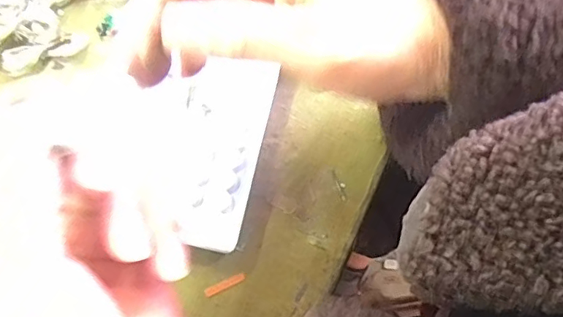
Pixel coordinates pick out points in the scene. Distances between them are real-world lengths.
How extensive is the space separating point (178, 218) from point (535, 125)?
0.179 metres

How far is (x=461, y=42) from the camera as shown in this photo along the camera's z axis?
19.6 centimetres

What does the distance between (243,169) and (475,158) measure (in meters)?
0.146

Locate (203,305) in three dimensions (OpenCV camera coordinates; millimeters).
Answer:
(-41, 77, 282)

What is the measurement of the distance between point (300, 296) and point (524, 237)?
0.483ft

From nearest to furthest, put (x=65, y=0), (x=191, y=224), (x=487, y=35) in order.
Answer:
(x=487, y=35)
(x=191, y=224)
(x=65, y=0)

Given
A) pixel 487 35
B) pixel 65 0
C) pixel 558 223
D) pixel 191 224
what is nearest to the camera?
pixel 558 223

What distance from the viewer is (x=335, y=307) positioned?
223mm

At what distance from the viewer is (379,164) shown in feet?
1.008

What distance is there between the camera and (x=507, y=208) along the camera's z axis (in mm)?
160

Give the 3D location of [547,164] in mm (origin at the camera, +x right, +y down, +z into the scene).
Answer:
(74, 2, 152)

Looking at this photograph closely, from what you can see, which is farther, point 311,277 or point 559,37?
point 311,277

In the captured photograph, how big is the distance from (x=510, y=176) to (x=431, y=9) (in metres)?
0.080

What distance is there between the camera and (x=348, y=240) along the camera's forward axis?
296 mm

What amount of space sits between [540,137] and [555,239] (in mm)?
29

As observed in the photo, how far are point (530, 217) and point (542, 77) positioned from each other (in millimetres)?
68

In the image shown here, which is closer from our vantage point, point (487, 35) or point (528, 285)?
point (528, 285)

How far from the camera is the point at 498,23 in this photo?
0.630 feet

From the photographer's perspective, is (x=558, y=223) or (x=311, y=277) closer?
(x=558, y=223)

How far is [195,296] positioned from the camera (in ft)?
0.928

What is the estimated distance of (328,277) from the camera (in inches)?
11.28

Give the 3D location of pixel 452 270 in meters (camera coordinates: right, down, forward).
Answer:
(0.055, 0.036, 0.172)

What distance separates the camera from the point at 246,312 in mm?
282
